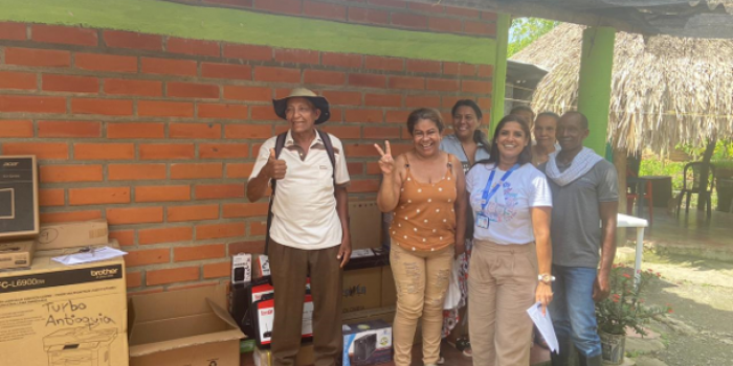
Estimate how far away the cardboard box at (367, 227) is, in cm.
368.0
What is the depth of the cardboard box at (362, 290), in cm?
341.0
